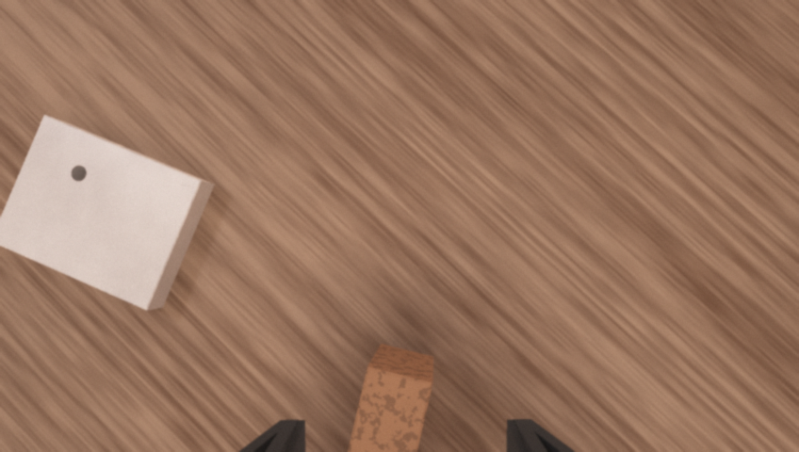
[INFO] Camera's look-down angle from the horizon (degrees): 86°
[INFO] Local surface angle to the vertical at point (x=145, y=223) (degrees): 90°
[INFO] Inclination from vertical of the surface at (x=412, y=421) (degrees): 90°
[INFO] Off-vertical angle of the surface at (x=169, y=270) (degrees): 1°
